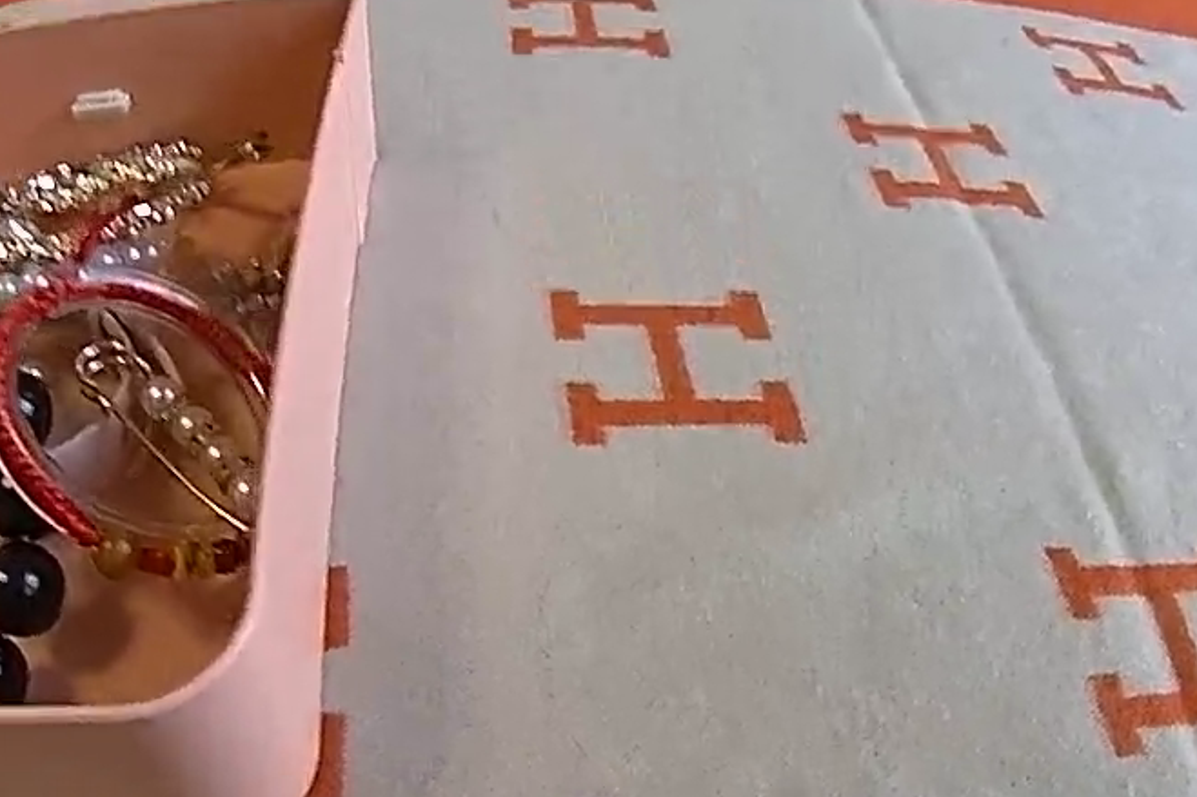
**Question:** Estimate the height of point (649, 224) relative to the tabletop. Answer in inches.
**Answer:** 0.0 in.

